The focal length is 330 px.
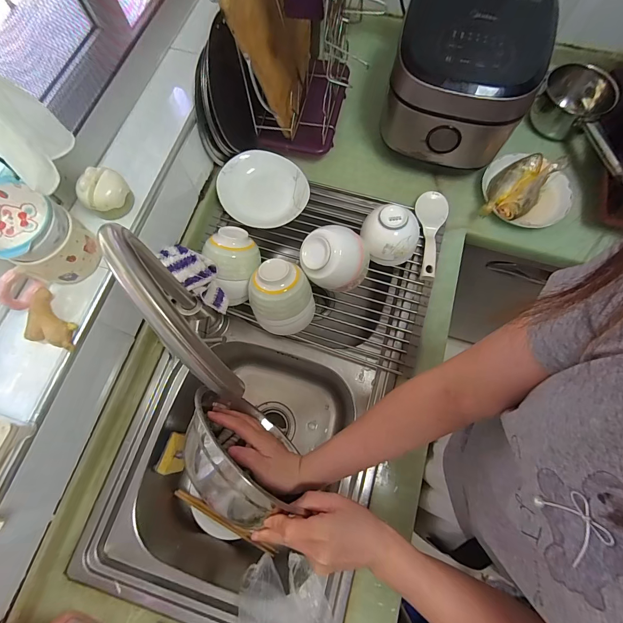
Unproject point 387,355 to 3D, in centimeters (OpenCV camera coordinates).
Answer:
(14.2, 8.1, 60.5)

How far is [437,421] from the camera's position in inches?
14.58

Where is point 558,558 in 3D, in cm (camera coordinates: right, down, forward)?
(17.7, 17.7, 23.3)

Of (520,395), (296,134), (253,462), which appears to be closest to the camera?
(520,395)

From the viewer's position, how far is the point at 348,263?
0.568 m

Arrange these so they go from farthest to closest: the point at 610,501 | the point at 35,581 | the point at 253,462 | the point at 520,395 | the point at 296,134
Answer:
1. the point at 296,134
2. the point at 35,581
3. the point at 253,462
4. the point at 520,395
5. the point at 610,501

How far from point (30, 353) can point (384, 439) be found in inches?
19.16

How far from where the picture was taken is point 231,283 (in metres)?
0.585

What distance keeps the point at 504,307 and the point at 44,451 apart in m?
1.388

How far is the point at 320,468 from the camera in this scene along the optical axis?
0.388 meters

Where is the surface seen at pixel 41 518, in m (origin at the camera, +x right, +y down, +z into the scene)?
(-0.400, 0.306, 0.486)

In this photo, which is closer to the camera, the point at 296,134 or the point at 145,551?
the point at 145,551

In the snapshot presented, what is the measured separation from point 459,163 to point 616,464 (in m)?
0.604

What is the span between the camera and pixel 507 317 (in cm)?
129.5

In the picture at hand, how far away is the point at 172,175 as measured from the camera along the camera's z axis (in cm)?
60.0

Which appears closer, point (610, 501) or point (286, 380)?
point (610, 501)

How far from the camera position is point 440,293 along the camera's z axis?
64.4 cm

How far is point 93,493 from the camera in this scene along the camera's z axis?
1.825 ft

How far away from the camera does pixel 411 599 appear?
0.324 m

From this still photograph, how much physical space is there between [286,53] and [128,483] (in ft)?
2.728

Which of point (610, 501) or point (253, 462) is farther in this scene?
point (253, 462)

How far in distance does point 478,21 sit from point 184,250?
64.0 centimetres

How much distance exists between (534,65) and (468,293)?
2.675 ft
